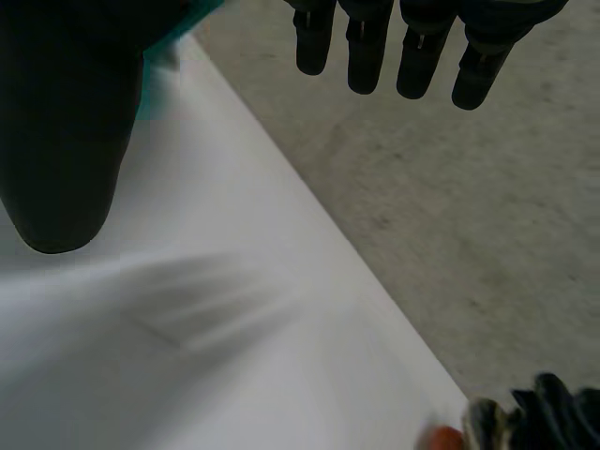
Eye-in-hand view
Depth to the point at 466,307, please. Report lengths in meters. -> Roughly 0.622m
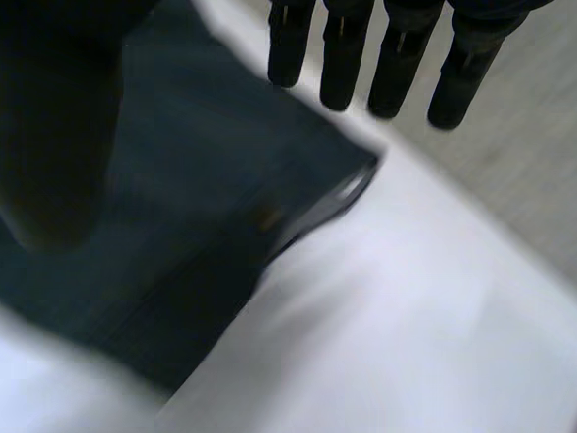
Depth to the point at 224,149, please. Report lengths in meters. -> Roughly 0.362m
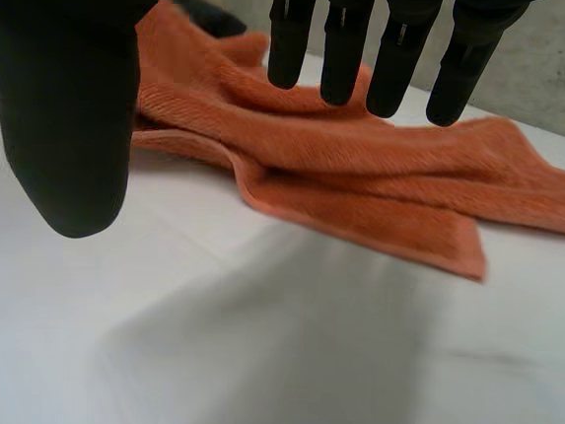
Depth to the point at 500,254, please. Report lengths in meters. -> Roughly 0.238m
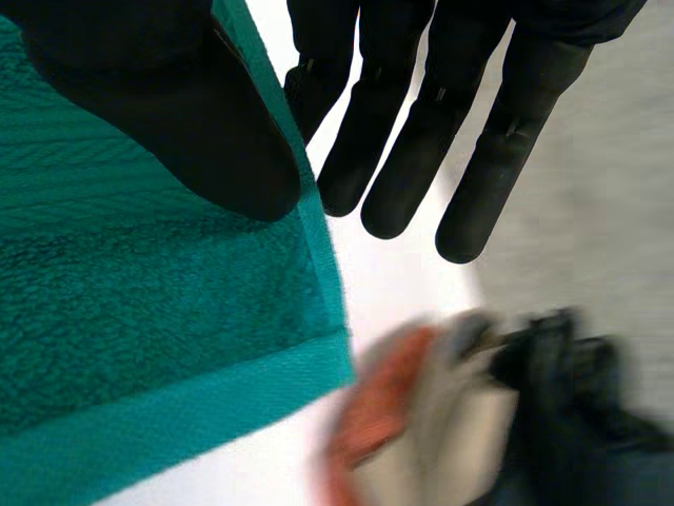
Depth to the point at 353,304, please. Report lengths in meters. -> Roughly 0.330m
